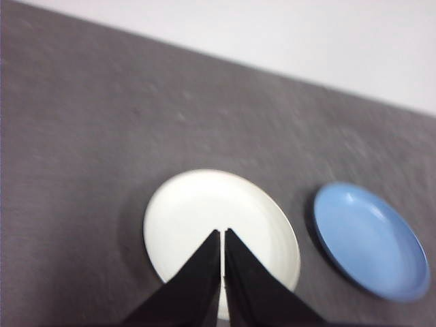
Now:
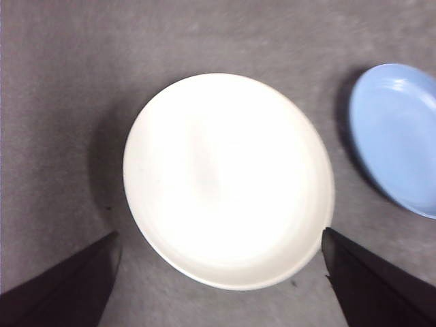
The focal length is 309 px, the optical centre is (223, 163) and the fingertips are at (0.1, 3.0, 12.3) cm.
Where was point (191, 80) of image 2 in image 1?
[201, 172]
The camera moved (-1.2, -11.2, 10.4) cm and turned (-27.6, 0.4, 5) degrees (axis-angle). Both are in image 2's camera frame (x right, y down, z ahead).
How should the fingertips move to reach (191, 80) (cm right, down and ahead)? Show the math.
In image 1: (201, 172)
Lens distortion: small
Corrected for the turn = (201, 172) rotated by (27.6, -0.4, -5) degrees = (190, 15)
Parallax in y = 15 - 80 = -65 px
Pixels from centre = 15 - 163 = -148 px
Depth = (focal length * move down - pixels from centre * move ahead) / parallax = (309 * (-11.2) - (-148) * 10.4) / (-65) = (-3460.8 - (-1539.2)) / (-65) = -1921.6 / (-65) = 29.6 cm
Right of the camera = (x - centre x) * depth / focal length = (191 - 223) * 29.6 / 309 = -3.1 cm
Down from the camera = (y - centre y) * depth / focal length = (80 - 163) * 29.6 / 309 = -8.0 cm
From the fingertips = (right, down, depth) - fingertips = (-3.1, -8.0, 29.6) - (0.1, 3.0, 12.3) = (-3.2, -11.0, 17.3) cm
Would closing now pinch that exact spot? no
